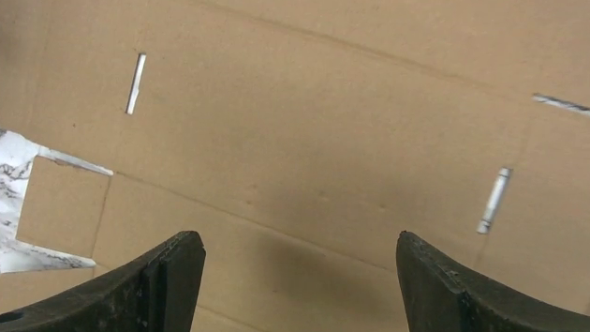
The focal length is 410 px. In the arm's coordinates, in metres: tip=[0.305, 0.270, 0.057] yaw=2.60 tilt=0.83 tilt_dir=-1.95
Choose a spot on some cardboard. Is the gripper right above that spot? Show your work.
Cardboard: at (331, 121)
Where the gripper would land: (317, 225)
Error right in the image ≈ 0.007 m
Error up in the image ≈ 0.048 m
Image right, in the arm's axes = (cos(yaw), sin(yaw)) = (cos(2.60), sin(2.60)) = (-0.857, 0.516)
Image up, in the arm's axes = (-sin(yaw), cos(yaw)) = (-0.516, -0.857)
Move = error right · image right + error up · image up = 0.007 · (-0.857, 0.516) + 0.048 · (-0.516, -0.857) = (-0.031, -0.038) m
New position = tip + move = (0.305, 0.270) + (-0.031, -0.038) = (0.274, 0.232) m
Distance to move = √((-0.031)² + (-0.038)²) = 0.049 m
Lined up (within 0.02 m)? 0.049 ≥ 0.02, so no
